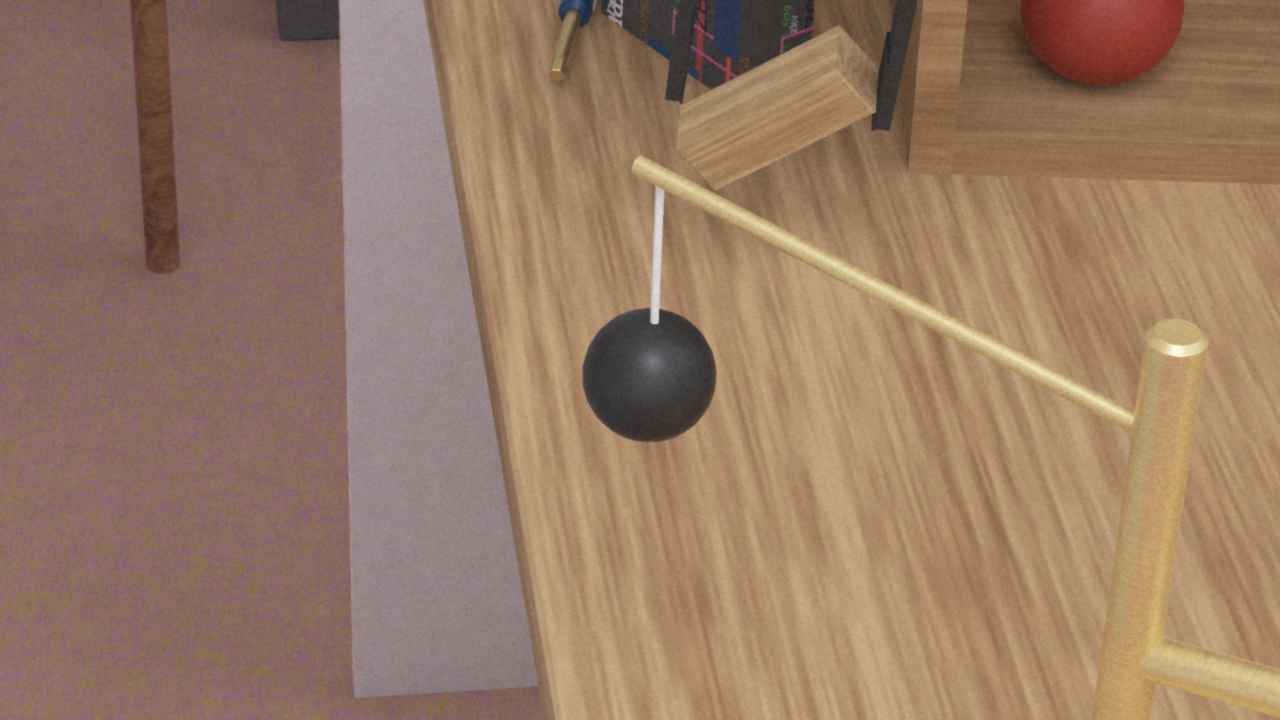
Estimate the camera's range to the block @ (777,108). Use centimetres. about 128 cm
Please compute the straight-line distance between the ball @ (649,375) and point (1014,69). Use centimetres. about 47 cm
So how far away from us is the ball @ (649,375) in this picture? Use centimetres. about 102 cm
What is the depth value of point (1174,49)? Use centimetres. about 147 cm
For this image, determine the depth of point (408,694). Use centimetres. about 246 cm
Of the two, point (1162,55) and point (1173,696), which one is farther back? point (1162,55)
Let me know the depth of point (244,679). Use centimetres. about 246 cm
